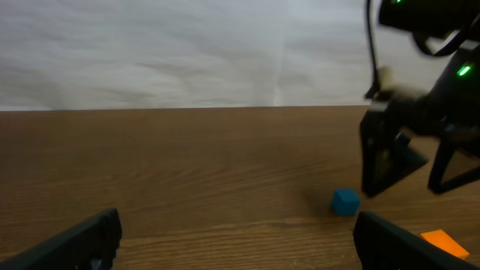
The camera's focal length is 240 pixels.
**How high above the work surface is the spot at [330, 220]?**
0.0 centimetres

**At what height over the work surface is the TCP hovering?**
17.8 centimetres

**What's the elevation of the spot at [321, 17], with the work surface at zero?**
23.2 centimetres

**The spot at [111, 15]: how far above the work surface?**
21.1 centimetres

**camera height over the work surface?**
25.6 centimetres

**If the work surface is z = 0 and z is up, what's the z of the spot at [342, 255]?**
0.0 centimetres

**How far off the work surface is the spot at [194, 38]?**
17.2 centimetres

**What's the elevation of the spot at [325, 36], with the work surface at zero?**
19.0 centimetres

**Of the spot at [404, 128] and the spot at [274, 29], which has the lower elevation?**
the spot at [404, 128]

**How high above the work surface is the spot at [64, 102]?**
2.1 centimetres

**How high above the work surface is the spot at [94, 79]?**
7.5 centimetres

